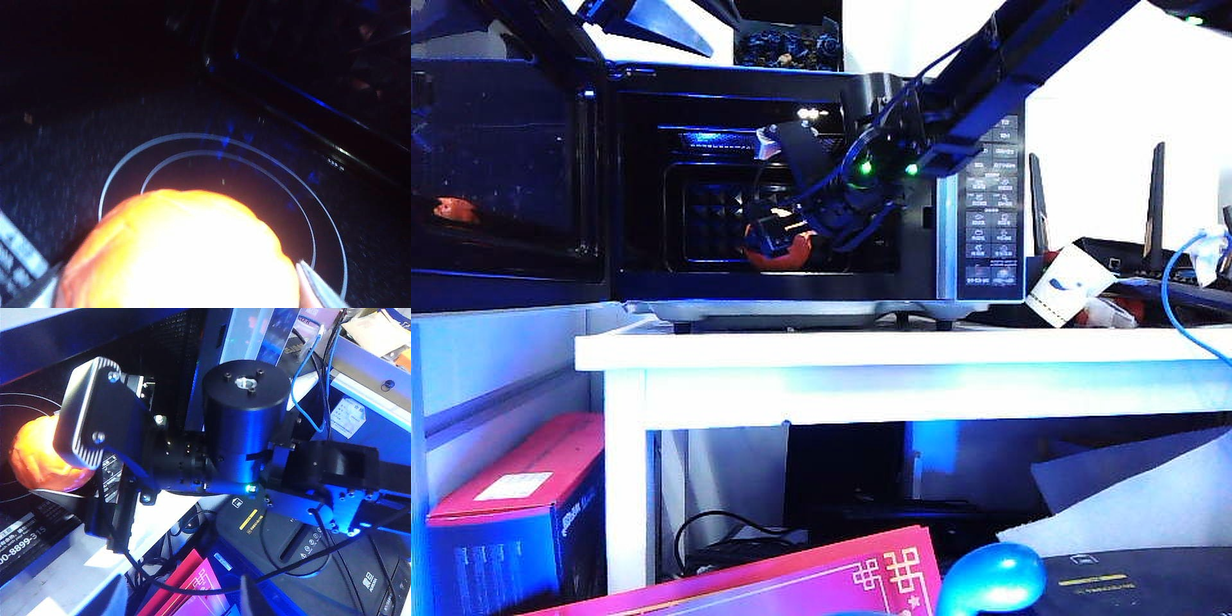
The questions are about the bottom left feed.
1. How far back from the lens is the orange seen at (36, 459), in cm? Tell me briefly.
The depth of the orange seen at (36, 459) is 25.7cm.
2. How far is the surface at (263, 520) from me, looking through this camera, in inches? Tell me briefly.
The surface at (263, 520) is at a depth of 27.4in.
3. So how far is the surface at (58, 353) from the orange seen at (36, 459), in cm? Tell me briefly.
The distance from the surface at (58, 353) to the orange seen at (36, 459) is 14.0cm.
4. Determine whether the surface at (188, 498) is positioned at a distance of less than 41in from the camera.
yes
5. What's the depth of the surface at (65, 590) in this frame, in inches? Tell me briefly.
From the viewpoint of this photo, the surface at (65, 590) is 12.5in away.
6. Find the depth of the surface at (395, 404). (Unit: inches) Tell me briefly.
Along the camera's viewing axis, the surface at (395, 404) is 25.1in out.
